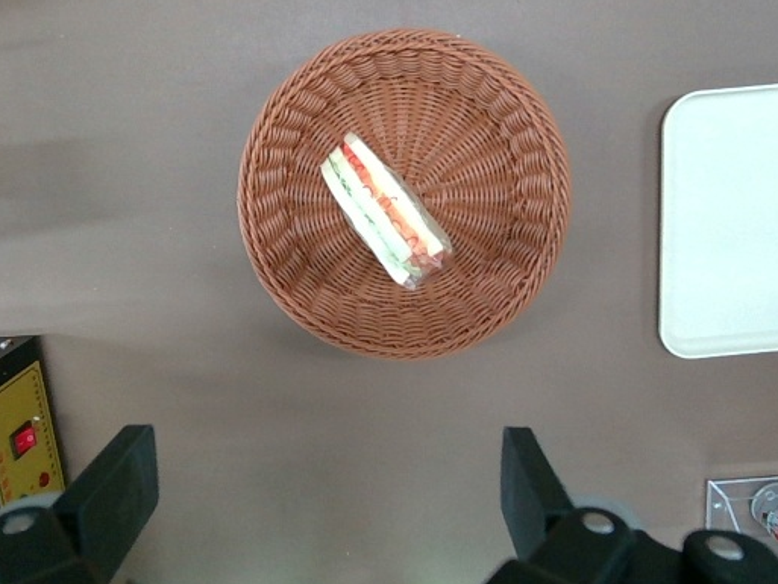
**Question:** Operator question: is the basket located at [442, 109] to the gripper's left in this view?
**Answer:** no

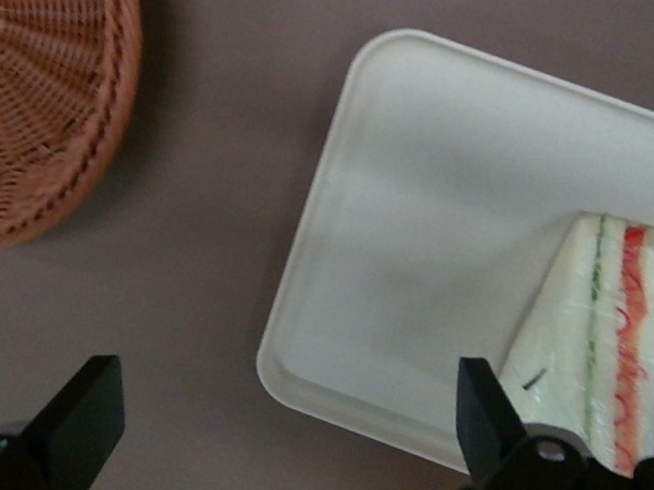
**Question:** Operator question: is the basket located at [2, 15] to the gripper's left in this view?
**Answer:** yes

